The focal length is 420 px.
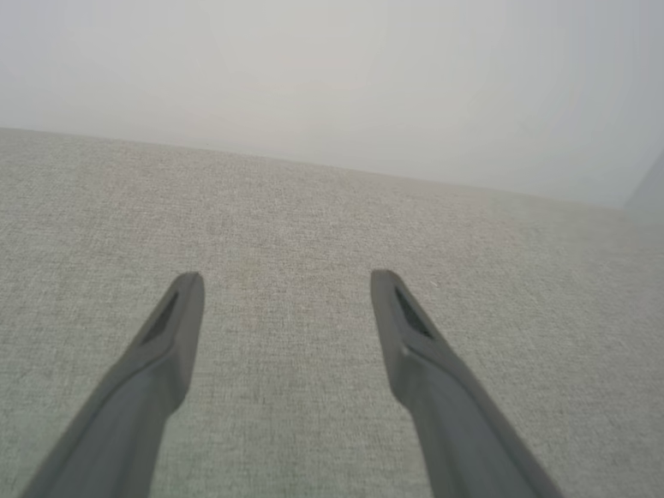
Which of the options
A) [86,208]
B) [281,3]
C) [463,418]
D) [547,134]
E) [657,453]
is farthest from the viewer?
[547,134]

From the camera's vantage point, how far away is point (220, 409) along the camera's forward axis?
0.543ft

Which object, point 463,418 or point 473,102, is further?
point 473,102

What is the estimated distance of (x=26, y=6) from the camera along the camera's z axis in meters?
0.415

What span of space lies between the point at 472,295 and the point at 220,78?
401mm

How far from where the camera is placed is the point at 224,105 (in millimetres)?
518

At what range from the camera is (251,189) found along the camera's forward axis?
1.024 ft

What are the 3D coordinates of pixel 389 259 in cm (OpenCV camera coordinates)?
(3.6, 0.6, 26.7)

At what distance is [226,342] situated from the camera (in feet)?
0.625

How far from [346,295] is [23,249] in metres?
0.176

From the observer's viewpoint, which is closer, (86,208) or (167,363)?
(167,363)

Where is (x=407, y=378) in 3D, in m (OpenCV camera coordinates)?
(0.014, 0.025, 0.081)

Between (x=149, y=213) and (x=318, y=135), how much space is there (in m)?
0.346

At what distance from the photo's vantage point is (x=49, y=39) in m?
0.438

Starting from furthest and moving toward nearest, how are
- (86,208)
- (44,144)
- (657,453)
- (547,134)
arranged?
(547,134) → (44,144) → (86,208) → (657,453)

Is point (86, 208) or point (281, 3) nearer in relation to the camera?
point (86, 208)

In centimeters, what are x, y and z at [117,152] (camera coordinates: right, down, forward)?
(-17.3, -7.9, 32.3)

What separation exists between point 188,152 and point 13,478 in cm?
27.2

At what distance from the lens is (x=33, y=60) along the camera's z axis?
44.7cm

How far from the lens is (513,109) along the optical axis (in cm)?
58.6

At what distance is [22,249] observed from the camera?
209mm

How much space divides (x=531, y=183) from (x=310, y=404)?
1.984 ft

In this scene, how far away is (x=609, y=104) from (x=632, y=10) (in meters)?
0.120
